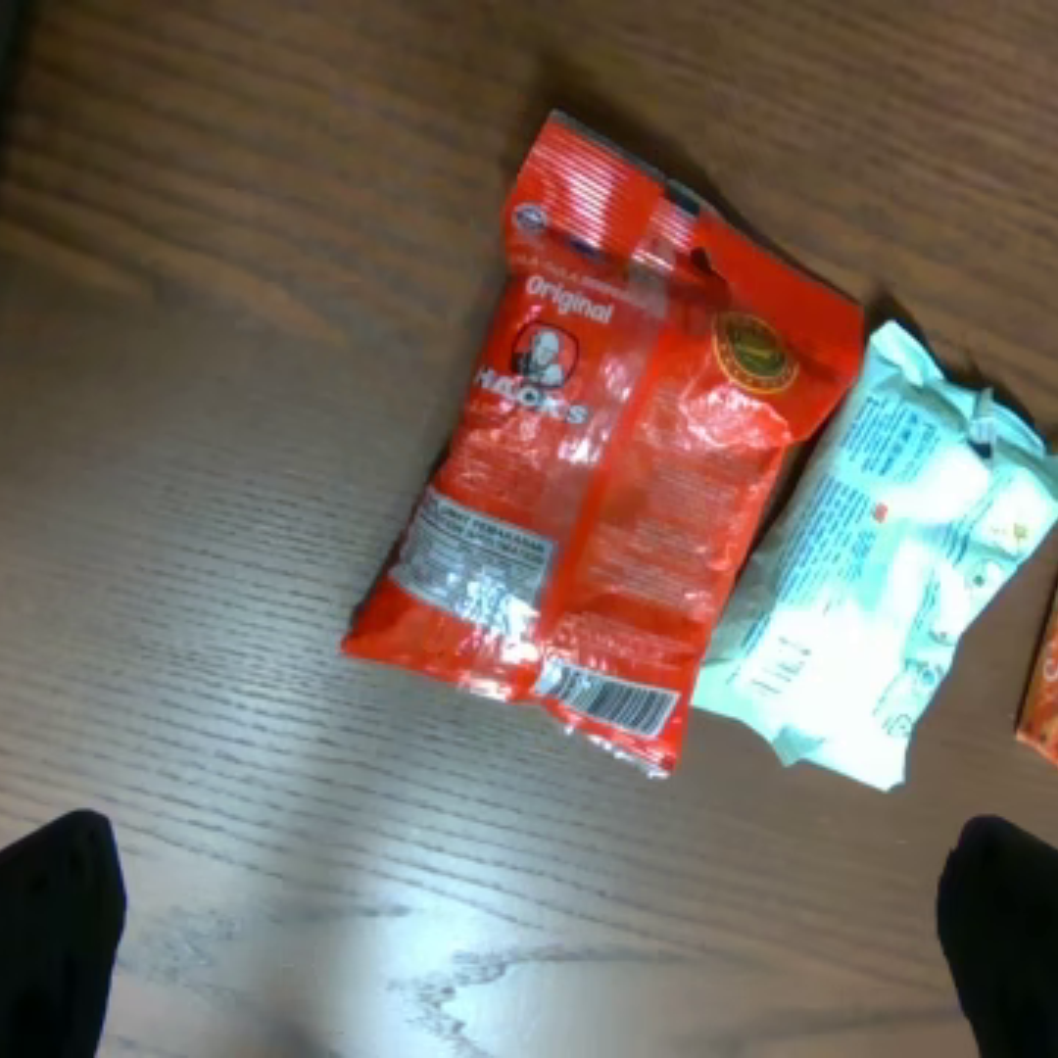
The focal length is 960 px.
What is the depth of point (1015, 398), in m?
0.305
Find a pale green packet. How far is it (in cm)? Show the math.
Location: (933, 501)
Opposite edges: (768, 740), (991, 395)
Apparent size = sqrt((991 - 768)^2 + (740 - 395)^2) = 411 px
True size: about 12.8 cm
Distance from the camera = focal length * true size / apparent size = 960 * 12.8 / 411 = 29.9 cm
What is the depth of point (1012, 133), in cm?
28.7
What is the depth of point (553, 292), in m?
0.254
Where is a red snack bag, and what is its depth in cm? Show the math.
Location: (671, 354)
Opposite edges: (522, 699), (712, 209)
Apparent size = sqrt((712 - 522)^2 + (699 - 209)^2) = 526 px
True size: about 15.1 cm
Distance from the camera = focal length * true size / apparent size = 960 * 15.1 / 526 = 27.6 cm
